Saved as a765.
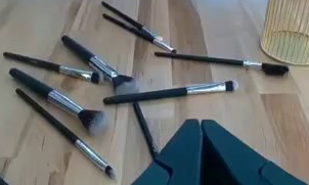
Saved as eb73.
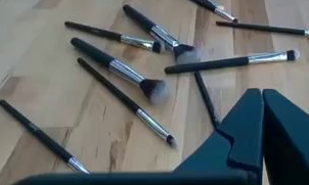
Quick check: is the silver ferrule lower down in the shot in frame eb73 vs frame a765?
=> no
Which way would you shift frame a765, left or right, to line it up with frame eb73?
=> right
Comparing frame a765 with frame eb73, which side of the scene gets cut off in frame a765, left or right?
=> left
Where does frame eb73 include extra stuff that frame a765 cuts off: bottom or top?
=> bottom
